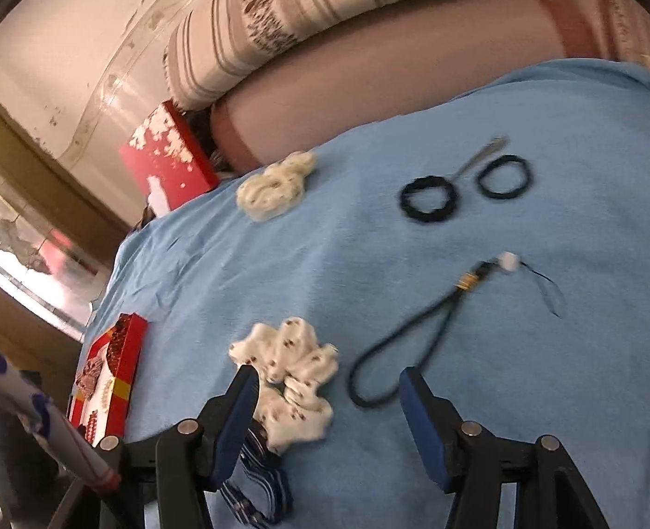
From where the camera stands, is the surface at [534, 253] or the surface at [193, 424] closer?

Going with the surface at [193, 424].

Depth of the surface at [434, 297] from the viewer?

18.1cm from the camera.

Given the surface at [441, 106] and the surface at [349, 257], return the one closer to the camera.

I'd say the surface at [349, 257].

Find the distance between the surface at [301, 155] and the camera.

Around 35.6cm.

